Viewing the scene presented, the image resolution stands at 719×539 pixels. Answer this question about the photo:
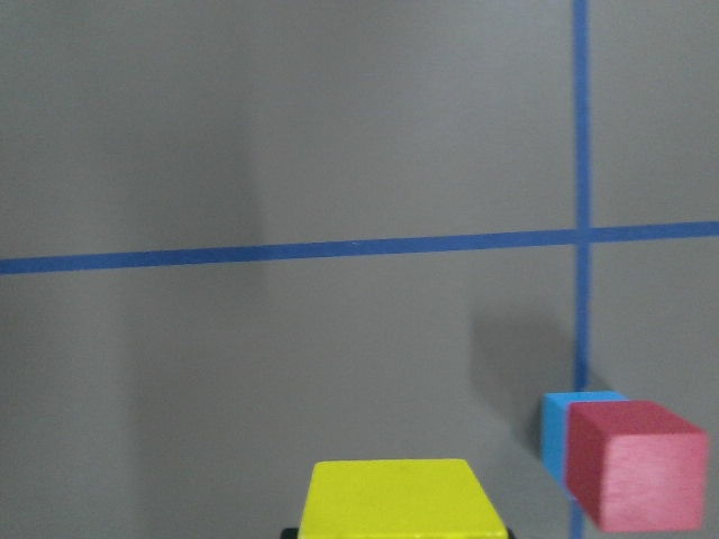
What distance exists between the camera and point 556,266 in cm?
34.6

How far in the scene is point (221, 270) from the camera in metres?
0.343

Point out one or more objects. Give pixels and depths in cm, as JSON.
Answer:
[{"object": "yellow block", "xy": [393, 499], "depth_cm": 14.6}, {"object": "red block", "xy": [635, 463], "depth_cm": 26.0}]

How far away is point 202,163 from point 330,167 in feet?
0.272

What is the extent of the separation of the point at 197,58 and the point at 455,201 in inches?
7.47

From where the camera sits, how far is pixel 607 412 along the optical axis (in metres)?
0.291

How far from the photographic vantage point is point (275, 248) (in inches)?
13.45

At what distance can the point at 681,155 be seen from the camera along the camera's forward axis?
1.122ft

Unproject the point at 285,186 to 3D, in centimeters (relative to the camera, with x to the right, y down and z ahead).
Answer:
(-4.8, -5.5, 34.0)

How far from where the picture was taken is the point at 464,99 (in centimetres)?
33.7

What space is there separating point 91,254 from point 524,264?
0.284 m

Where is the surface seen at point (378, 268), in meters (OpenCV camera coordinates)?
(0.012, -0.002, 0.345)

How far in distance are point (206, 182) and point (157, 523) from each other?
234 millimetres

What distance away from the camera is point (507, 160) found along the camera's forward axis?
341 millimetres

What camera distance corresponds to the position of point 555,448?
0.329 m
